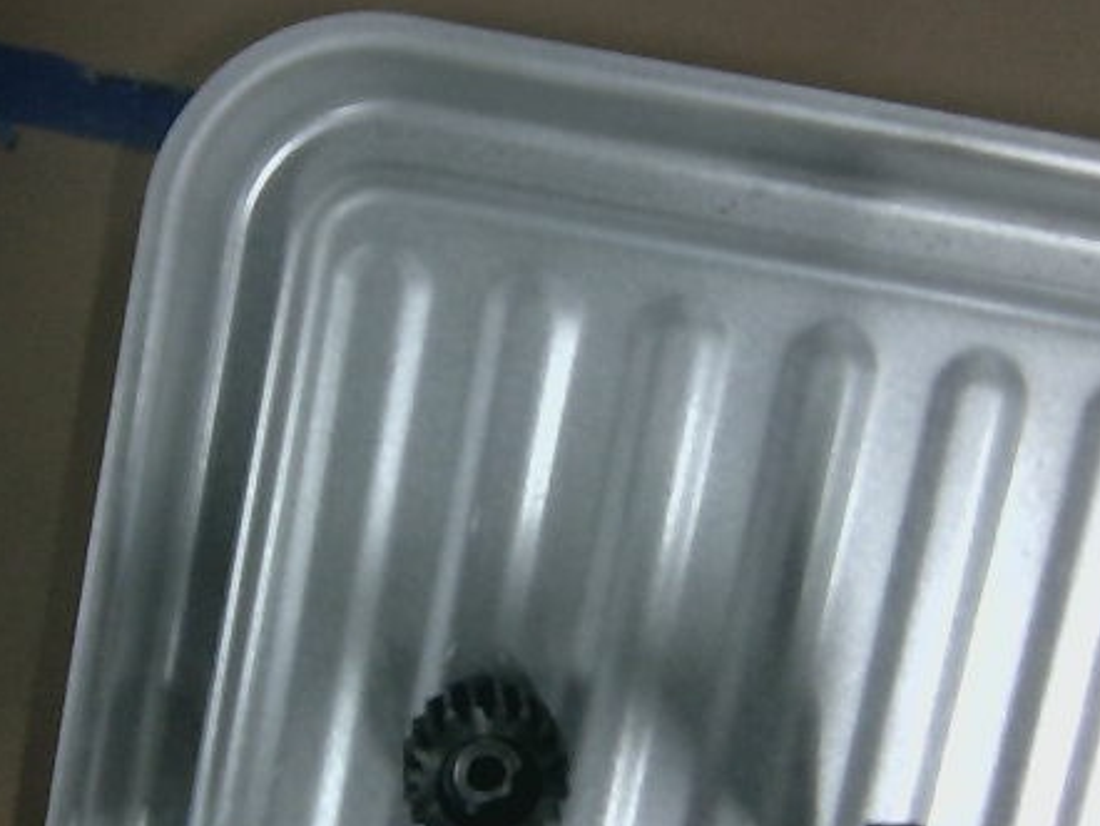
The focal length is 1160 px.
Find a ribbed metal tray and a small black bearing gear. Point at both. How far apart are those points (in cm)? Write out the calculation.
Ribbed metal tray: at (815, 421), depth: about 15.3 cm
Small black bearing gear: at (481, 752), depth: about 14.8 cm
Difference across the image: about 6.1 cm
Depth difference = 15.3 - 14.8 = 0.5 cm
Total distance = sqrt(difference across the image^2 + depth difference^2) = sqrt(6.1^2 + 0.5^2) = 6.1 cm
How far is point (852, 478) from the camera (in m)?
0.154
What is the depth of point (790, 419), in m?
0.153
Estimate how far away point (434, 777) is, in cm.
14.6
